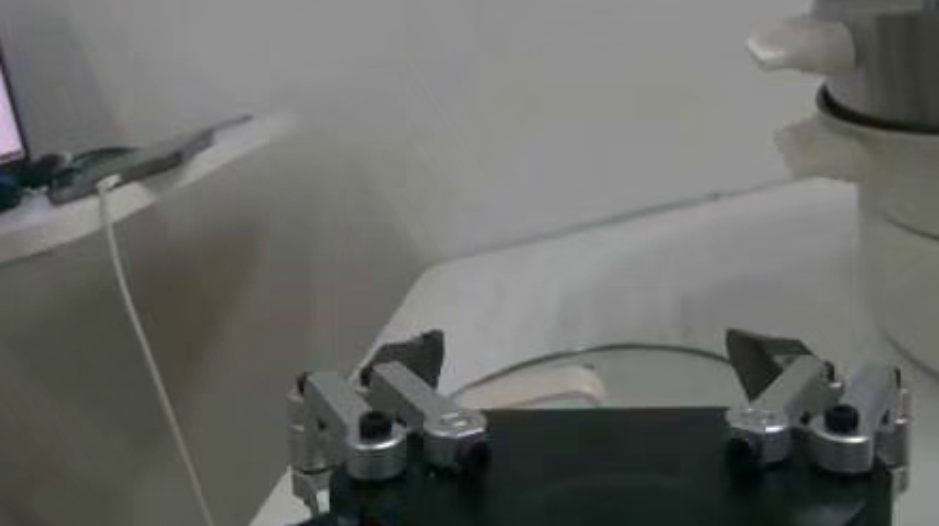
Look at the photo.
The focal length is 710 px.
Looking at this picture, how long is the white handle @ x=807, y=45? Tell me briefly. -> The length of the white handle @ x=807, y=45 is about 5.7 centimeters.
